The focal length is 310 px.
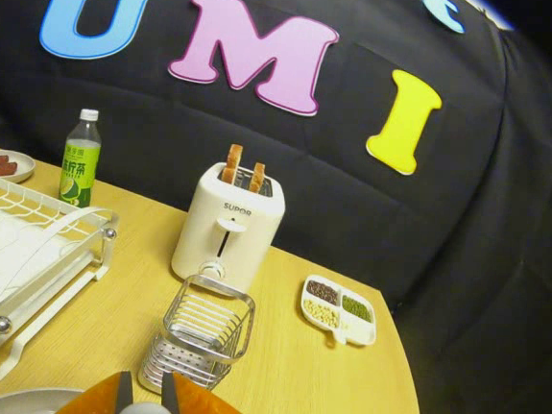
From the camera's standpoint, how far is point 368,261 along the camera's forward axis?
0.842 meters

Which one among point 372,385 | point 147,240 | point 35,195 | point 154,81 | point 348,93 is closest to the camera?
point 35,195

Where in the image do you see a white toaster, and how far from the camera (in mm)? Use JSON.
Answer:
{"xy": [228, 225], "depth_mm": 377}

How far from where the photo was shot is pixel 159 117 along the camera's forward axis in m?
0.657

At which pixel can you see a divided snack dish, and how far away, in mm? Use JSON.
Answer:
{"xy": [340, 308], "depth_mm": 507}

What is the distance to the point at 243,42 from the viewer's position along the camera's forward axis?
622mm

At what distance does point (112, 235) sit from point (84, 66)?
1.827 feet

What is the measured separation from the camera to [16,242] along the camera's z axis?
313mm

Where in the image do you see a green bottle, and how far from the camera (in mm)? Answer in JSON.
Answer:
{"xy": [81, 159], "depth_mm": 420}

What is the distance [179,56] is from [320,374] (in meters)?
0.728

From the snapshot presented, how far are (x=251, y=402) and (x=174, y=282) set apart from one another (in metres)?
0.223

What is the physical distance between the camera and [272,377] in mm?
319

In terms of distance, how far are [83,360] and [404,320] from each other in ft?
2.983

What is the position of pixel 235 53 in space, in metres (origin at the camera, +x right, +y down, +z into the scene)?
(-0.052, -0.393, 0.628)

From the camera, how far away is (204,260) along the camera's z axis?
15.82 inches

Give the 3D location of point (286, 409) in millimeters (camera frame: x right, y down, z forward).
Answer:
(35, 244, 280)

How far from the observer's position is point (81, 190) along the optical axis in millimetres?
439

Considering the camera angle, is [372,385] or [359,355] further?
[359,355]

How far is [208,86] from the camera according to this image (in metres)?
0.647

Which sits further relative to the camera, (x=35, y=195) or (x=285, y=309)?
(x=285, y=309)

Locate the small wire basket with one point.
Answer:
[201,330]
